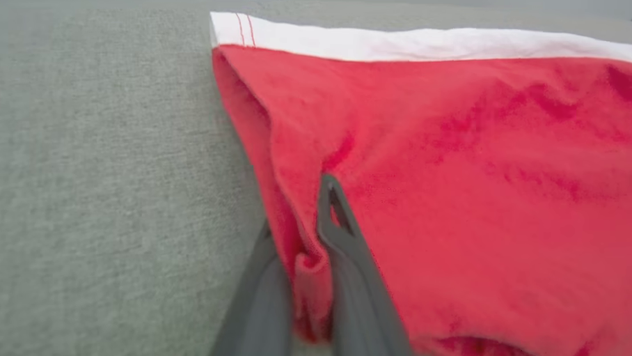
Now find how far the spot at (501, 198) is from the surface at (200, 235). A rough figure will do. About 13cm.
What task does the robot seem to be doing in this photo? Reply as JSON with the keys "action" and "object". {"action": "grasping or handling", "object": "red cloth"}
Let me check the distance from the surface at (218, 295) to the surface at (11, 118). A rough figure will do. About 11cm.
Compare the surface at (143, 175) with the surface at (116, 63): which one is closer to the camera? The surface at (143, 175).
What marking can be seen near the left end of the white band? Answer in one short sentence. There are two thin red lines that look like stitching.
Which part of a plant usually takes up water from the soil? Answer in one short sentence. The roots usually take up water from the soil.
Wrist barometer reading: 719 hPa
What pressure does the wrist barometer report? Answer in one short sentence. The wrist barometer reports 719 hPa.
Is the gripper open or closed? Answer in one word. Closed
what is distance of the spot at (501, 198) to the camera
A rough figure will do. About 15cm.
